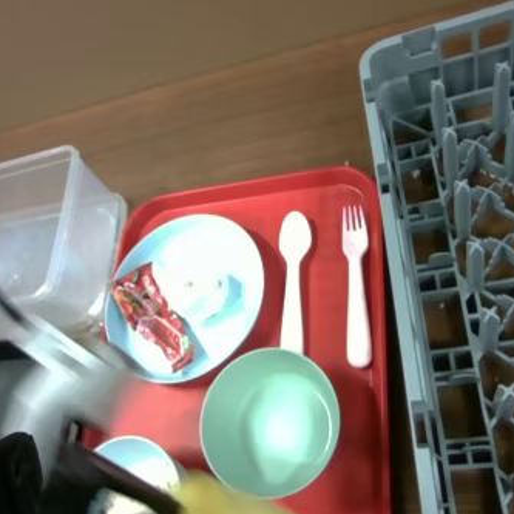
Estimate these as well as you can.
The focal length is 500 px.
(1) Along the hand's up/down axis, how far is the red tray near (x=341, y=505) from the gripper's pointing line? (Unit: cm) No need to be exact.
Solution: 26 centimeters down
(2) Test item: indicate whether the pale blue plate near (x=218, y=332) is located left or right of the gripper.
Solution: Left
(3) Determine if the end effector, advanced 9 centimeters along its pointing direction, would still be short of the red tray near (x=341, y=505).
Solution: Yep
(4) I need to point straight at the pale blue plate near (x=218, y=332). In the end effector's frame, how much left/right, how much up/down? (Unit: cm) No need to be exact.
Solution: 6 centimeters left, 19 centimeters down
